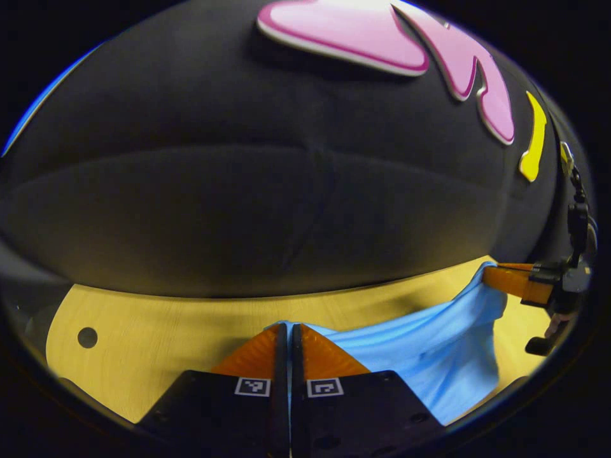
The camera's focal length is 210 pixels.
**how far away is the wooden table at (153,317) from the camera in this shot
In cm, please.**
~20 centimetres

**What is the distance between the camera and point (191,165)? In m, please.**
~0.12 metres

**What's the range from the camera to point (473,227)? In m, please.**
~0.26 metres

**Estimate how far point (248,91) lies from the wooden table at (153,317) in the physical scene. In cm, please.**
~32 centimetres

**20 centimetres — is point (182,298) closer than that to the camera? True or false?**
False

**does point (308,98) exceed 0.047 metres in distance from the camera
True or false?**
True

